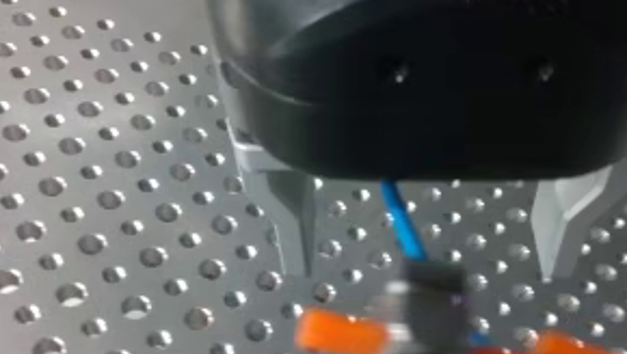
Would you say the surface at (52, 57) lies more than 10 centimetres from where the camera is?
yes
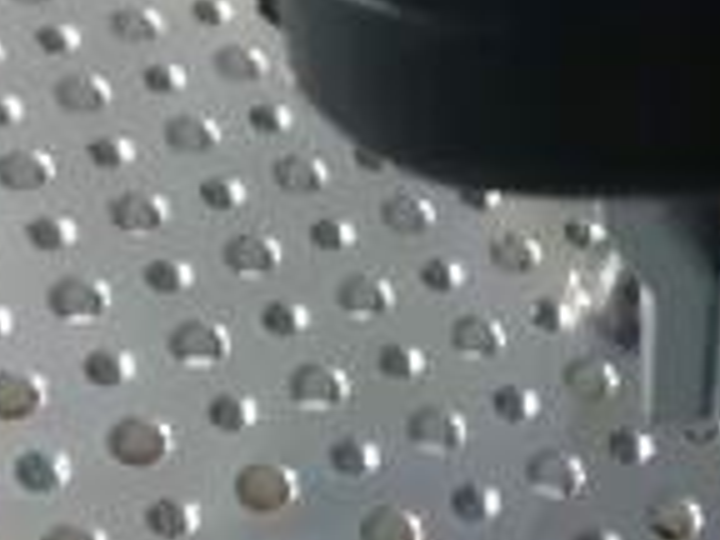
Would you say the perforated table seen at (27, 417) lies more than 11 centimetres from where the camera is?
yes
